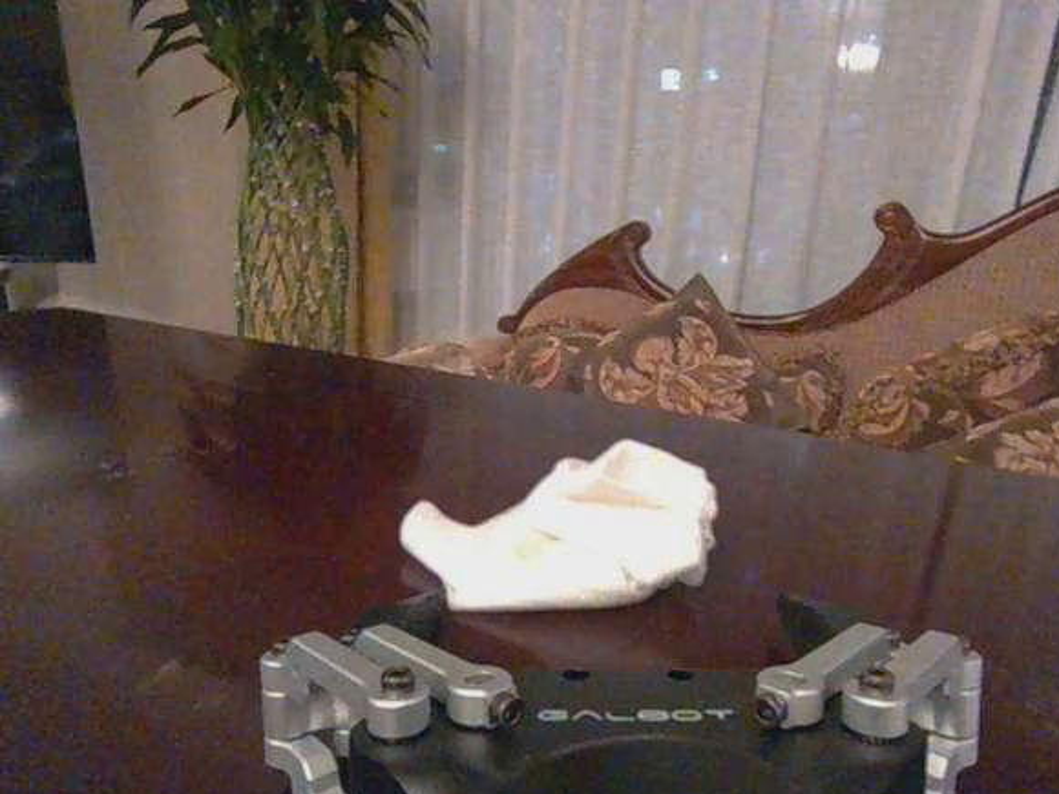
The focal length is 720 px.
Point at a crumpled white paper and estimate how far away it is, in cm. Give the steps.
Pixel: (568, 530)
Edges: (439, 577), (716, 496)
Span in the image = sqrt((716 - 439)^2 + (577 - 496)^2) = 289 px
Real span: about 9.8 cm
Depth = focal length * real span / span in the image = 720 * 9.8 / 289 = 24.4 cm
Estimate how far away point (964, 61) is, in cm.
186.5
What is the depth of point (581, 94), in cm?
228.1
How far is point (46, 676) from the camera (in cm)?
18.2
